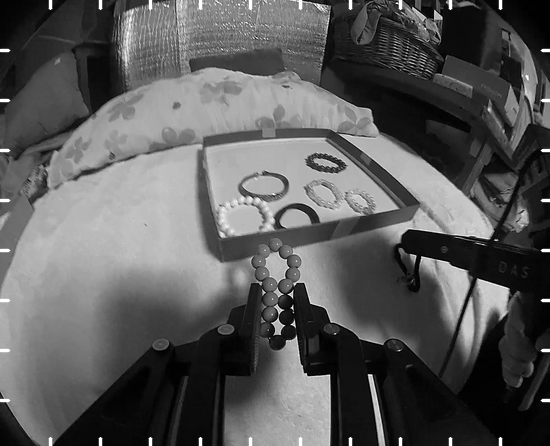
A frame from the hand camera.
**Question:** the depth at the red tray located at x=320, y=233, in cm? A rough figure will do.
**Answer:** approximately 20 cm

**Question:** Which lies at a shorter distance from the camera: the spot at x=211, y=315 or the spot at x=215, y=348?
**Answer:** the spot at x=215, y=348

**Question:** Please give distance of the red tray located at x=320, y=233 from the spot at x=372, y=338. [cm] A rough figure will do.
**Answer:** approximately 11 cm

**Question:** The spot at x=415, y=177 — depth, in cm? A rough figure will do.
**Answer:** approximately 38 cm

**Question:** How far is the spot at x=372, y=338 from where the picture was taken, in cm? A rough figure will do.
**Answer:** approximately 15 cm

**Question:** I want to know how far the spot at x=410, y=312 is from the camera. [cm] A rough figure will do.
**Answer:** approximately 16 cm

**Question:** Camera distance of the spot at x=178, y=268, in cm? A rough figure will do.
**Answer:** approximately 18 cm

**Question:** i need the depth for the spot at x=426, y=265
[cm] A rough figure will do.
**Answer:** approximately 20 cm

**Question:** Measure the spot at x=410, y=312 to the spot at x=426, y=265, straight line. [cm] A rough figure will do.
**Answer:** approximately 7 cm

